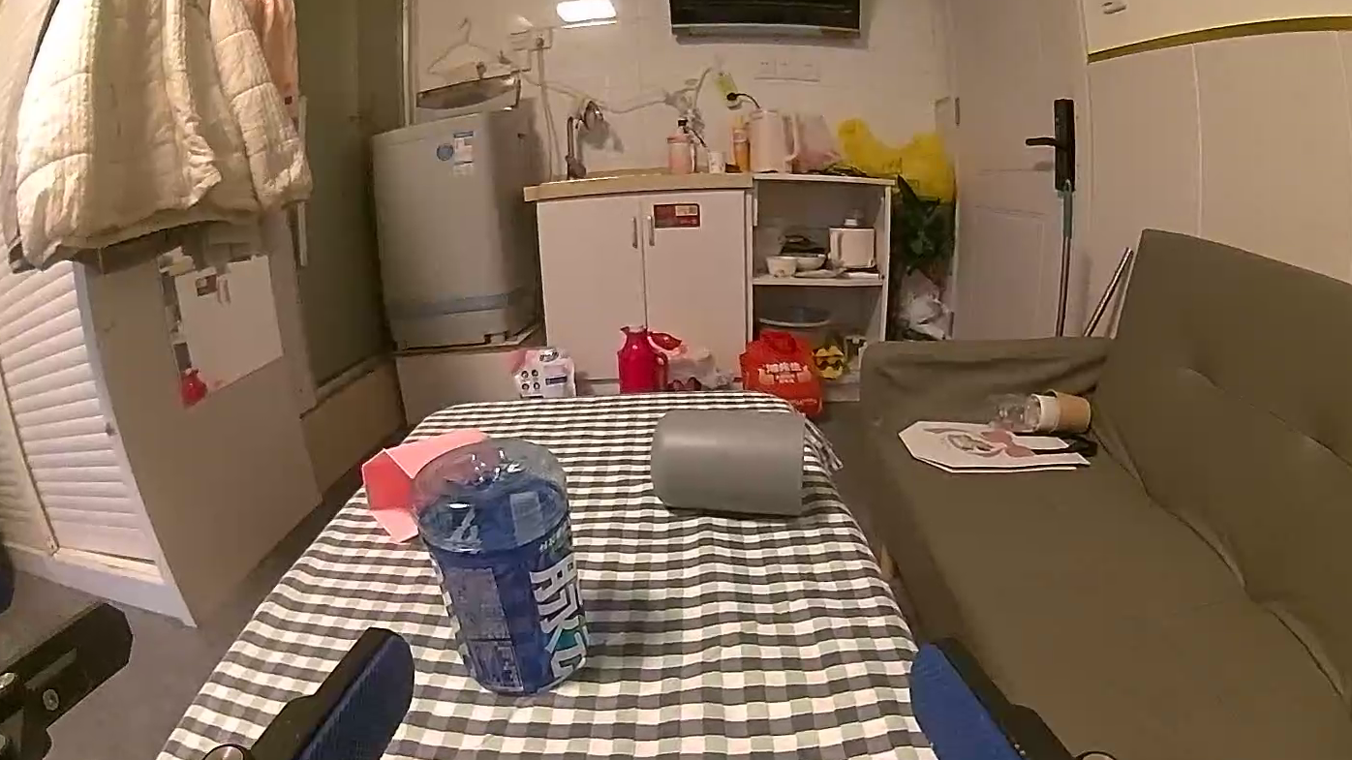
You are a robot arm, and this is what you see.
Q1. After the wrist spins the camera half a turn around its viewing axis, where would the blue bottle located at (490, 505) be relative to the matte grey cylinder located at (722, 462): right or left?
A1. right

Q2. Dragging both straight at the camera, does the matte grey cylinder located at (722, 462) reach it before the blue bottle located at (490, 505)?
A2. no

Q3. If the blue bottle located at (490, 505) and the matte grey cylinder located at (722, 462) were packed in a box in reverse order from how the photo shows them, which side would the matte grey cylinder located at (722, 462) be on, left or right?
A3. left

Q4. Assuming identical actual sizes, which would cover fewer pixels: the matte grey cylinder located at (722, 462) or the blue bottle located at (490, 505)?
A4. the matte grey cylinder

